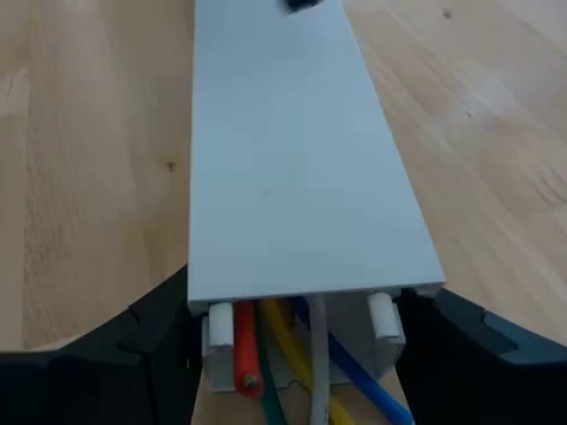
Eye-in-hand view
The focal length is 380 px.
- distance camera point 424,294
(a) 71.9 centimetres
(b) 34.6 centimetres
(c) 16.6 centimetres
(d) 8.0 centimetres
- d
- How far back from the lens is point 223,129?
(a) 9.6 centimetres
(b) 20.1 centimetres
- a
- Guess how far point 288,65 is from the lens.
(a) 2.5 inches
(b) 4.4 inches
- b
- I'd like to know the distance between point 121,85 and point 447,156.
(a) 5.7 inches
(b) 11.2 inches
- a
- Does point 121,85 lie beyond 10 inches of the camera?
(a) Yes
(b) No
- b
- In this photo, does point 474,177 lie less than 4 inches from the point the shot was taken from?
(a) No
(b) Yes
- a
